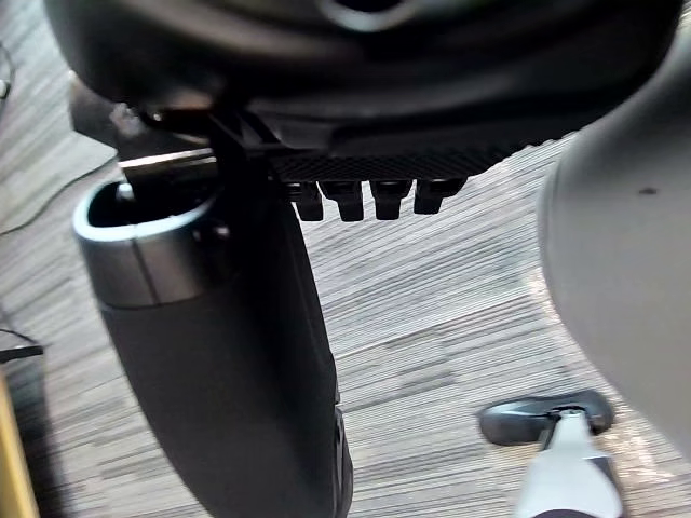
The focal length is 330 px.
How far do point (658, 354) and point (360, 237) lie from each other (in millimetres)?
522

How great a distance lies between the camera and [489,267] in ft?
1.771

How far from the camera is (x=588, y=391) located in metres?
0.481

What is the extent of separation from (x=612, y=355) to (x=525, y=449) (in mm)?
496

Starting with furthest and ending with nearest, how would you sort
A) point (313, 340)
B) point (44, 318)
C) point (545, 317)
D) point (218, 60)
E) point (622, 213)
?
point (44, 318)
point (545, 317)
point (622, 213)
point (313, 340)
point (218, 60)

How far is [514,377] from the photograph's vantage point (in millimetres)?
520

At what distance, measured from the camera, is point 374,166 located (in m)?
0.062

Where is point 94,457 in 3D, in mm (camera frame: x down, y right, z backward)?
(503, -670, -828)

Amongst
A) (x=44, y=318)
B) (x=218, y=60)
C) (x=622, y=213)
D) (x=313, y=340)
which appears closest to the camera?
(x=218, y=60)

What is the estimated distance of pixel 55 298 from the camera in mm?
896

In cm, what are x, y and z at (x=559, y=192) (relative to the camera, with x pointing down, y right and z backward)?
(-2.7, 8.0, -12.5)

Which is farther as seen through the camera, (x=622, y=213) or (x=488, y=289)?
(x=488, y=289)

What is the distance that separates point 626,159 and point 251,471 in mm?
132

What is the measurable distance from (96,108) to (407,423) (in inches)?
24.67

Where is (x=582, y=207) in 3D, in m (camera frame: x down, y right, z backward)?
(-0.020, 0.082, -0.115)

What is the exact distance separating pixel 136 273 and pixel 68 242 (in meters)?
1.128

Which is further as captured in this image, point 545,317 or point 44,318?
point 44,318

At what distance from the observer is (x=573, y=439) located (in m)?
0.410

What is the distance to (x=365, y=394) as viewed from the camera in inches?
23.73

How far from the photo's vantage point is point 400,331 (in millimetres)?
585

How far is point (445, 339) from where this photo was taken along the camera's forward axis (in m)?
0.559

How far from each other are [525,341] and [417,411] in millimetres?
218

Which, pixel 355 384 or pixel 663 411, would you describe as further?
pixel 355 384
